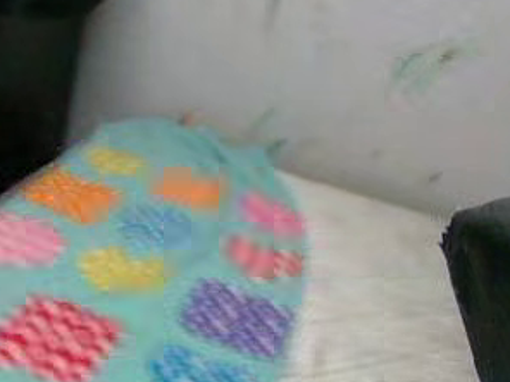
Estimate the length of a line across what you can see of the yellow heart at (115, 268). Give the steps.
Physical span ≈ 12.5 cm
Opposite edges: (80, 268), (169, 268)
Span in pixels = 169 - 80 = 89 px
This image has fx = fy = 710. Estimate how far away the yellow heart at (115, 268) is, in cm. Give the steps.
Depth = focal length × physical span / span in pixels = 710 × 12.5 / 89 = 99.7 cm
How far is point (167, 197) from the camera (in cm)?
117.1
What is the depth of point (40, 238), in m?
0.968
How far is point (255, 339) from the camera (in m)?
0.860
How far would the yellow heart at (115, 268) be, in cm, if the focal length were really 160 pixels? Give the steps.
Depth = focal length × physical span / span in pixels = 160 × 12.5 / 89 = 22.5 cm
